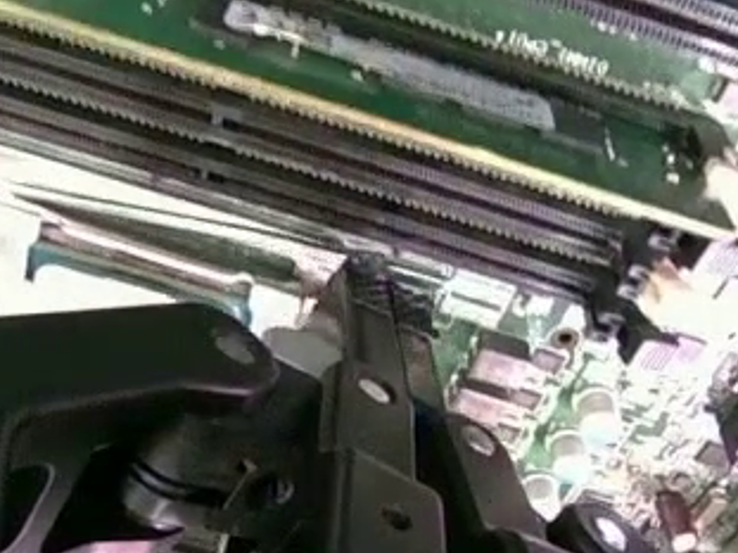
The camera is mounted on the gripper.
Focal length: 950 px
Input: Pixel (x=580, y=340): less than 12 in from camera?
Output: yes
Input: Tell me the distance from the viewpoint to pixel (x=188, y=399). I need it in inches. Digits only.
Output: 4.0
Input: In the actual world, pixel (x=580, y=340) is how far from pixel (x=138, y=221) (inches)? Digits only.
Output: 3.3
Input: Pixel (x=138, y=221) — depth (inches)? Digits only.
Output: 6.6
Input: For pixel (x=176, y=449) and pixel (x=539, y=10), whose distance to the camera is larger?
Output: pixel (x=539, y=10)
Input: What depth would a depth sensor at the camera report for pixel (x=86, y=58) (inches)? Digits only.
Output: 5.9
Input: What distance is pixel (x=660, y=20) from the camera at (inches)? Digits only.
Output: 5.4
